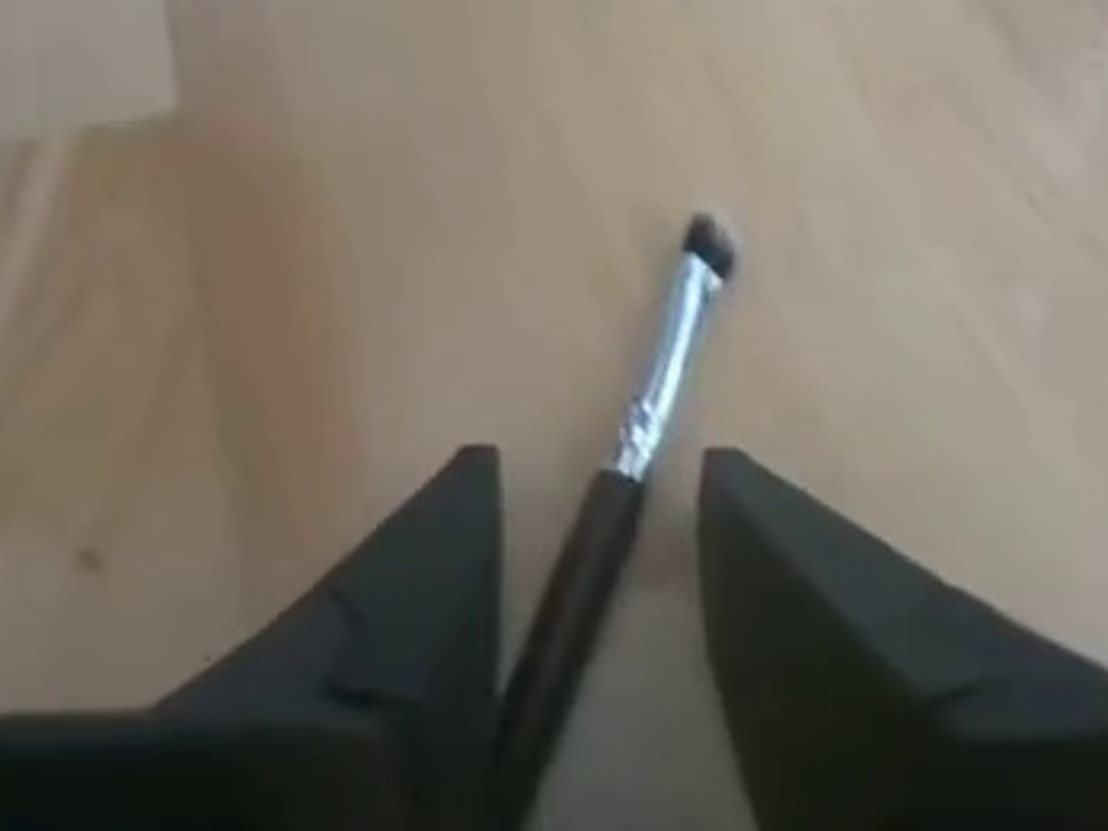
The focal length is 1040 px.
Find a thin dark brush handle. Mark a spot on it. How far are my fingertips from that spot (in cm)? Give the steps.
Where the fingertips would meet: pixel (609, 500), depth ≈ 10.9 cm
Thin dark brush handle: pixel (569, 615), depth ≈ 9.5 cm
Forward = object depth − fingertip depth = 9.5 − 10.9 = -1.4 cm
Right of the fingertips ≈ -0.5 cm
Down from the fingertips ≈ 0.8 cm
Straight-line distance = √(forward² + right² + down²) = √((-1.4)² + (-0.5)² + 0.8²) = 1.7 cm
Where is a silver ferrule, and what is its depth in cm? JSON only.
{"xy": [649, 417], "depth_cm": 10.8}
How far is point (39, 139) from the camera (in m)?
0.123
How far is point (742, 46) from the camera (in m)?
0.134
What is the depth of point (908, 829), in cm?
6.3
